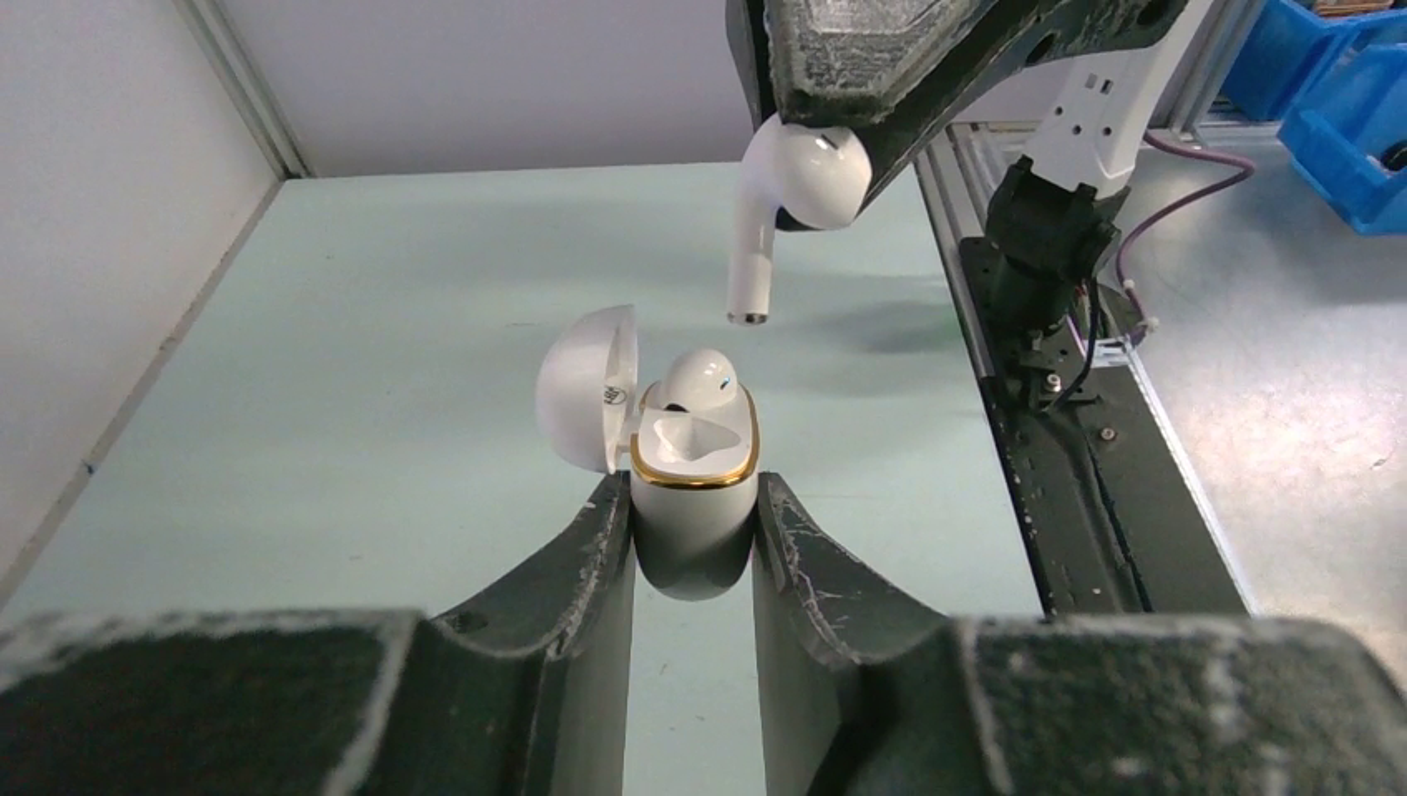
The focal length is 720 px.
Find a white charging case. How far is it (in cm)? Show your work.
Pixel: (691, 448)
Edges: (578, 320), (747, 554)
Size in pixels = √((747 - 578)² + (554 - 320)²) = 289 px
Real size ≈ 5.0 cm
Depth = focal length × real size / size in pixels = 720 × 5.0 / 289 = 12.5 cm
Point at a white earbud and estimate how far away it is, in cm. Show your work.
Pixel: (701, 380)
Edges: (661, 389), (733, 373)
Size in pixels = √((733 - 661)² + (389 - 373)²) = 74 px
Real size ≈ 1.3 cm
Depth = focal length × real size / size in pixels = 720 × 1.3 / 74 = 12.6 cm
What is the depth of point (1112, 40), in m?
0.16
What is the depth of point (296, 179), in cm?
81.2
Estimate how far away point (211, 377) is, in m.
0.62
